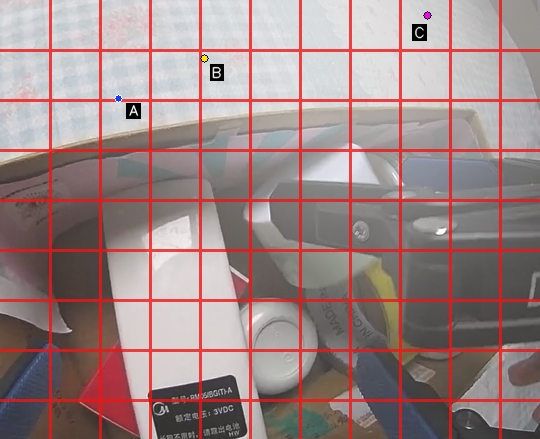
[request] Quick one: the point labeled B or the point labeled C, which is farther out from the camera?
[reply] The point labeled C
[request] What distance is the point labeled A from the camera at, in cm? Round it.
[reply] 21 cm
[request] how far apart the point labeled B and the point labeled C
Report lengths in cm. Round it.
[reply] 36 cm
